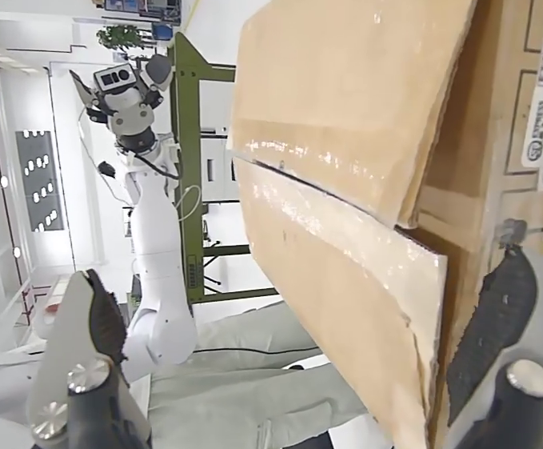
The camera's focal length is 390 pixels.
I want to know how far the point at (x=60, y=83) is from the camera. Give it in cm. That's 667.8 cm.
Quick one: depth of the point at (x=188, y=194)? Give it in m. Depth: 1.015 m.
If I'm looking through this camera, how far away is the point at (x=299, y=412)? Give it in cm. Roughly 87.3 cm from the viewpoint.
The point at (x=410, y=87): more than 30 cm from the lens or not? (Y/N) N
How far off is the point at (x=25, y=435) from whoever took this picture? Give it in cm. It's about 40.0 cm away.
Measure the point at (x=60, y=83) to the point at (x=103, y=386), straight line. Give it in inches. Somewhere around 309.0 in.
